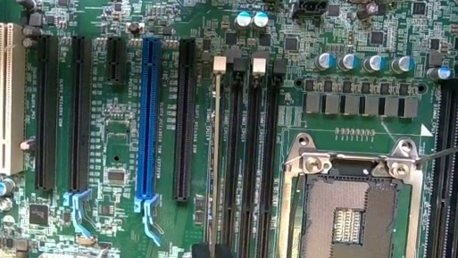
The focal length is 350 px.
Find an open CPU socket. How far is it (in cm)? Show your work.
Location: (345, 218)
Endpoints: (280, 219), (418, 228)
Span in pixels = √((418 − 280)² + (228 − 219)²) = 138 px
Actual span ≈ 7.7 cm
Depth = focal length × actual span / span in pixels = 350 × 7.7 / 138 = 19.5 cm
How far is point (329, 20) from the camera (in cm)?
19.4
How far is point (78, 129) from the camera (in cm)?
20.2
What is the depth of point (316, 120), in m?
0.20
